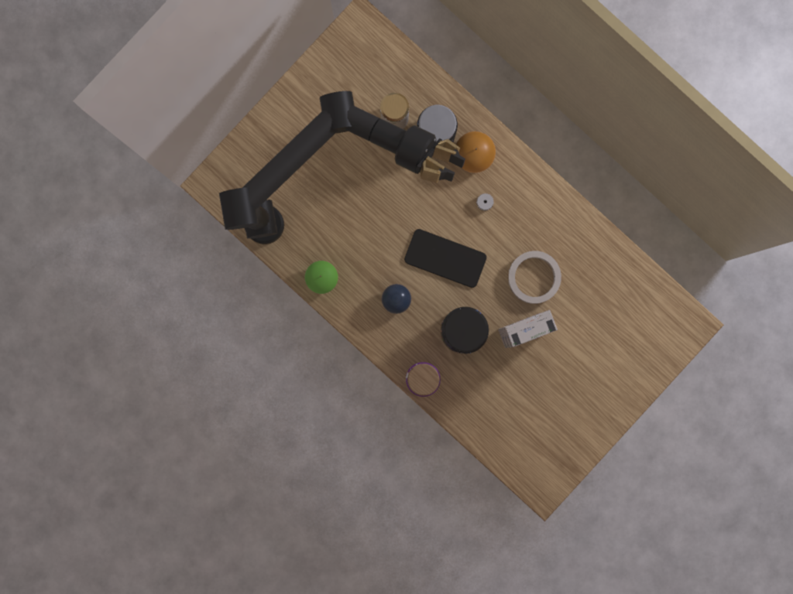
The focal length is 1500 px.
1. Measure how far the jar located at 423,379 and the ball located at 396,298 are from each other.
0.17 m.
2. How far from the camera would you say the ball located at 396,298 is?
2.80 m.
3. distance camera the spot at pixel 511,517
3.58 m.
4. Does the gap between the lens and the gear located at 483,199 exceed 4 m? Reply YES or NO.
NO.
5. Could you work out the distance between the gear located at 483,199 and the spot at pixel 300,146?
0.46 m.
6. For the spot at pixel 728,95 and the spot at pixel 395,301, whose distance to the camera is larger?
The spot at pixel 728,95.
